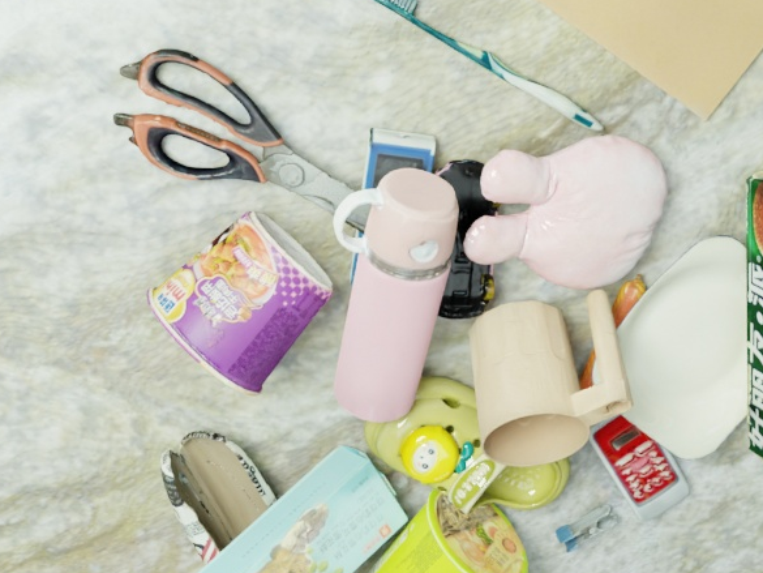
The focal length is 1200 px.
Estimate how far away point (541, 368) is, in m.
0.88
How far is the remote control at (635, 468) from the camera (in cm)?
104.0
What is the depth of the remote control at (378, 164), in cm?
88.8
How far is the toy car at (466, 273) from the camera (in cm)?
90.3
